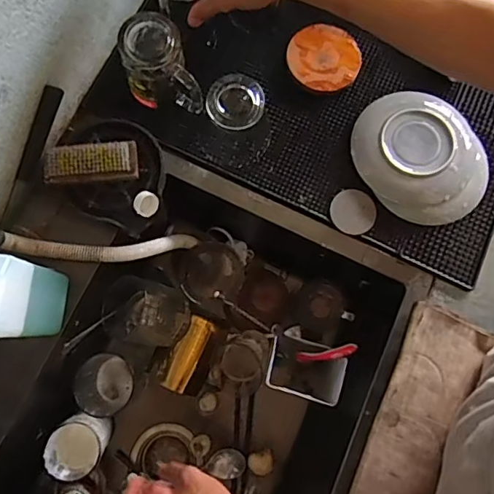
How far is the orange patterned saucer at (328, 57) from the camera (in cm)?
67.6
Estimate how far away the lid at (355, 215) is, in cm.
63.2
